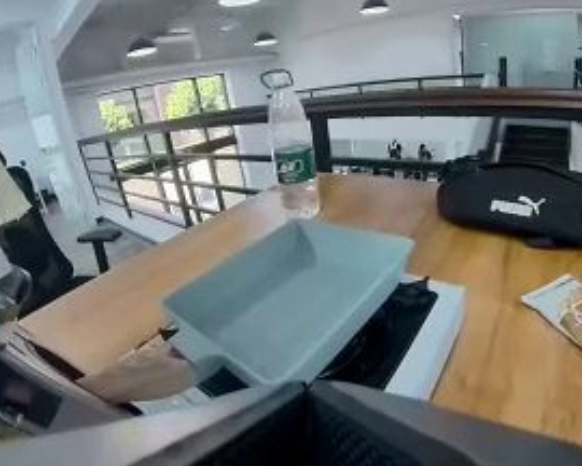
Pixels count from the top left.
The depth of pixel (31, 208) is 120.0 centimetres.
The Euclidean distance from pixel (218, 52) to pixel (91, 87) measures 241.3 centimetres.
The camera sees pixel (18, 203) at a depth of 114.8 centimetres.
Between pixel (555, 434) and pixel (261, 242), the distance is 34.7 centimetres.
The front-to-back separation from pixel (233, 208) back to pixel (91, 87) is 373.6 centimetres.
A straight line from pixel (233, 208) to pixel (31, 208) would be 99.9 centimetres long.
